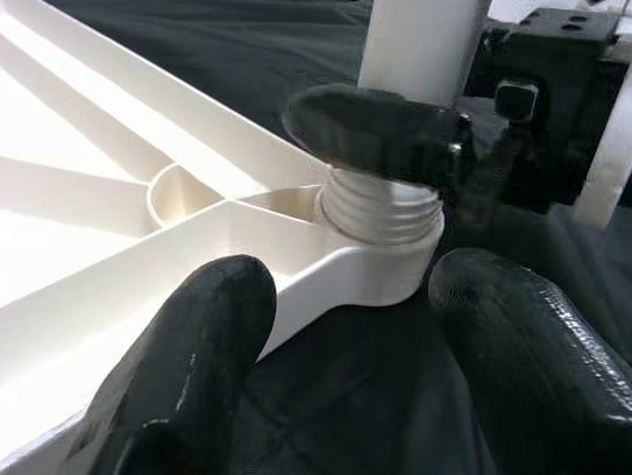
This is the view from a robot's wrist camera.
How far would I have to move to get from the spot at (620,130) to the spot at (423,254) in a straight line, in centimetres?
7.6 centimetres
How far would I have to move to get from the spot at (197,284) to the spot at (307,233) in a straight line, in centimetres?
9.7 centimetres
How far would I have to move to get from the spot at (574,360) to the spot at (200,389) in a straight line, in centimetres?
4.8 centimetres
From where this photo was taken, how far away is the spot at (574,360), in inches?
2.4 inches from the camera.
